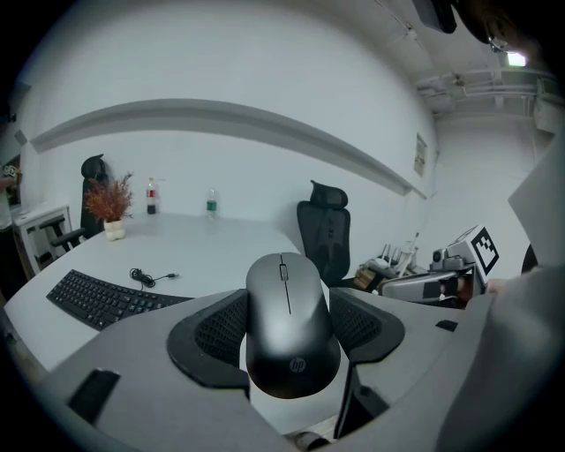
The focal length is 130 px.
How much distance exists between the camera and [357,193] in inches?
48.44

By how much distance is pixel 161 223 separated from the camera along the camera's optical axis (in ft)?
1.930

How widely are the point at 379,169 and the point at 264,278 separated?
1653 mm

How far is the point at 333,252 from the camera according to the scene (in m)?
0.857

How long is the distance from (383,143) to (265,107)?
1.084 m

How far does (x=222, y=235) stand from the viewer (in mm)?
636

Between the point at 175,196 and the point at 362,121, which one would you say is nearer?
the point at 175,196

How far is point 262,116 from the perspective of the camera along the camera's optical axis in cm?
71.5

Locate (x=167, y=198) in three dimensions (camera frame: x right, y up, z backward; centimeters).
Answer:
(-82.3, 19.3, -73.7)

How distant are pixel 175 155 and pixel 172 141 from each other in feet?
0.333

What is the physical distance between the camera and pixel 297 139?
89.8 cm

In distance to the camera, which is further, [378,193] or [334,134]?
[378,193]

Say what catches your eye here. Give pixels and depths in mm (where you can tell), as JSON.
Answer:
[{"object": "thin black cable", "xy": [148, 279]}, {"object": "keyboard", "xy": [102, 298]}, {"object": "mouse", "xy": [287, 300], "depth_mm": 80}, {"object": "white pot", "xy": [115, 231]}]

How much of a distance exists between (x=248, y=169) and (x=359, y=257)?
62.63 inches

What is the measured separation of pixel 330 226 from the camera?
2.864 feet

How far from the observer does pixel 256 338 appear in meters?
0.070

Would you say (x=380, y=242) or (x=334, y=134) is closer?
(x=334, y=134)

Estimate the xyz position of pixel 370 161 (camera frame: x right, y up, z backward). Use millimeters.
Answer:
(796, 615, -1073)
